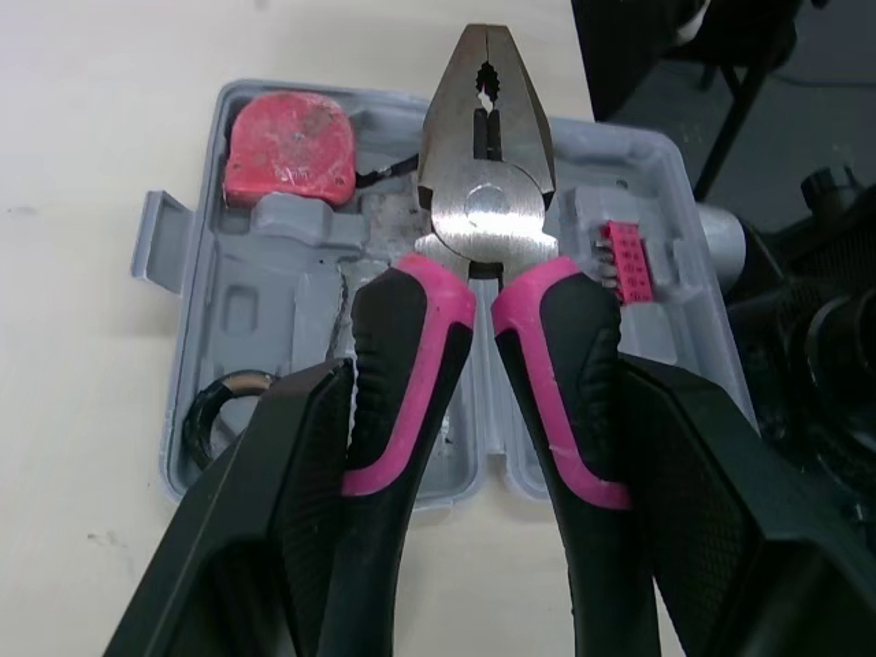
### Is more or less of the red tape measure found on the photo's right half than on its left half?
less

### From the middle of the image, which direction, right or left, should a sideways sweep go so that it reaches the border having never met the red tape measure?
right

